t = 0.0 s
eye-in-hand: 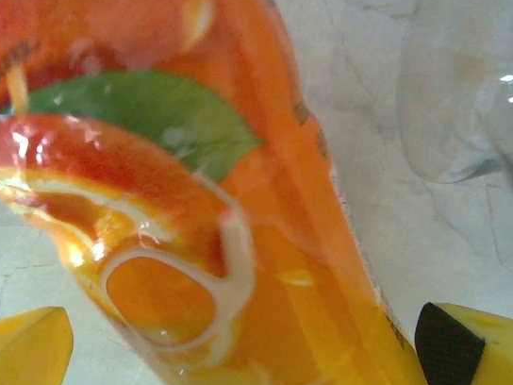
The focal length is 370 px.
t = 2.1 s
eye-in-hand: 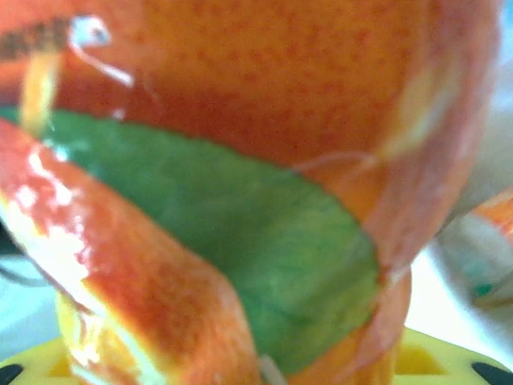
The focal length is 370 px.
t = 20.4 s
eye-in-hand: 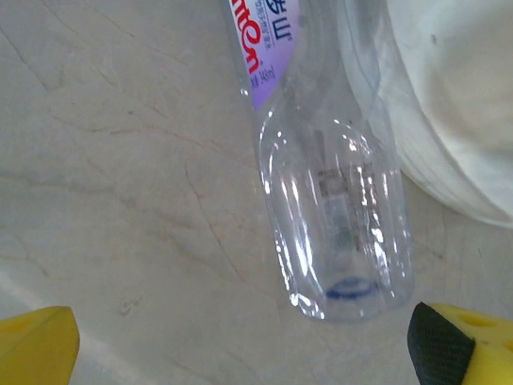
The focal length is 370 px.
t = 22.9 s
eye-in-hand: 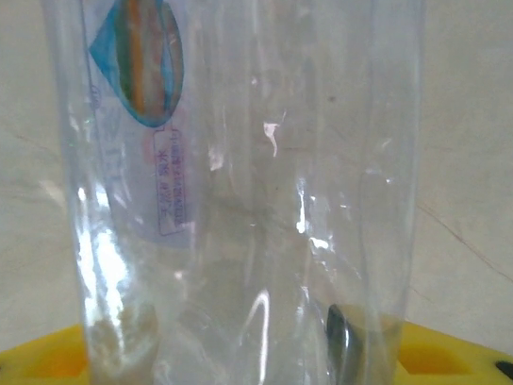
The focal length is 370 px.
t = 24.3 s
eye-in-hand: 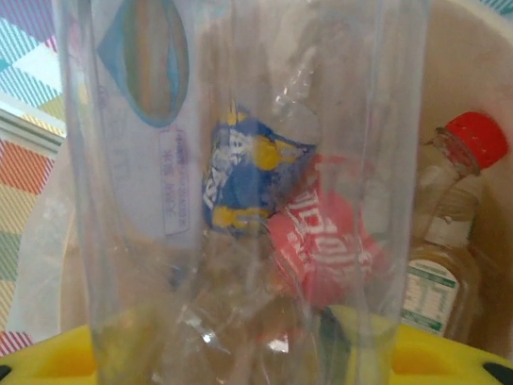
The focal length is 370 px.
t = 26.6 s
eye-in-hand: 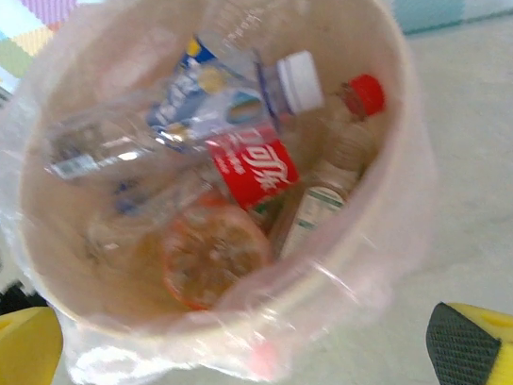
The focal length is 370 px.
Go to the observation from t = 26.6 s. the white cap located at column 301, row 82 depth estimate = 20.4 cm.
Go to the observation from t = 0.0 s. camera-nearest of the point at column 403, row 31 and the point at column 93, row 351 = The point at column 403, row 31.
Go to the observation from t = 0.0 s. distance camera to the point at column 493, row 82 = 11.0 cm.
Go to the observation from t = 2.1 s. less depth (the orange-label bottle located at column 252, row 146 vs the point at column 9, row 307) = The orange-label bottle located at column 252, row 146.
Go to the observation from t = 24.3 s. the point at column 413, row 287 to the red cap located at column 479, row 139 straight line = 9.3 cm.
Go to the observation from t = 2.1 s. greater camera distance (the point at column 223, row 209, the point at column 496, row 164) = The point at column 496, row 164.
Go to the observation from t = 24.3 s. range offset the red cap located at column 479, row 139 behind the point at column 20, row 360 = 12.3 cm.
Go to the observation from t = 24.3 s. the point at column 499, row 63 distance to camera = 14.1 cm.
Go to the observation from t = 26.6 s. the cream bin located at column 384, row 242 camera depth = 16.5 cm.
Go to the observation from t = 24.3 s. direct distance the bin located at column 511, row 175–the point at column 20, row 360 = 21.3 cm.
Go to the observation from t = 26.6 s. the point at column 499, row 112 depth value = 46.1 cm.
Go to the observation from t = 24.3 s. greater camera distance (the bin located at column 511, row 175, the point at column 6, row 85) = The point at column 6, row 85.
